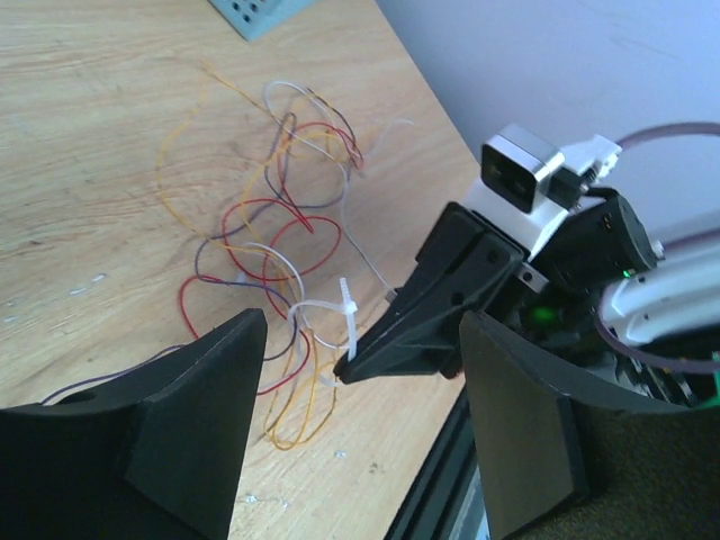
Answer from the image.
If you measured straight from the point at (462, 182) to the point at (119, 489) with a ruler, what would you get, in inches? Around 27 in.
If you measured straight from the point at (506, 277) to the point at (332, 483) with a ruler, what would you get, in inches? Around 9 in.
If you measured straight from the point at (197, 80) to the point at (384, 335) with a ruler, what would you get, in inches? Around 13 in.
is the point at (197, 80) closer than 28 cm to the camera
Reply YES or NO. NO.
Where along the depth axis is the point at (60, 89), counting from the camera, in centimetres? Around 32 cm.
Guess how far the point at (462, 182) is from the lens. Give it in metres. Around 0.70 m.
